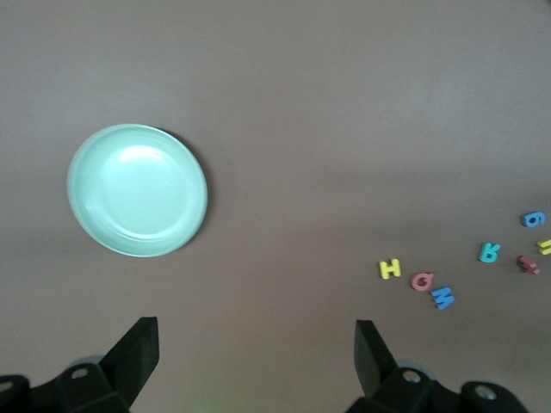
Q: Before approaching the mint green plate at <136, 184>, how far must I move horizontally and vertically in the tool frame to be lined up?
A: Move the gripper 20.8 cm left and 7.1 cm up.
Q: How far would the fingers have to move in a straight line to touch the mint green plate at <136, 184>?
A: Estimated at 41.6 cm.
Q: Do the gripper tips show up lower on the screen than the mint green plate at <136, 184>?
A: Yes.
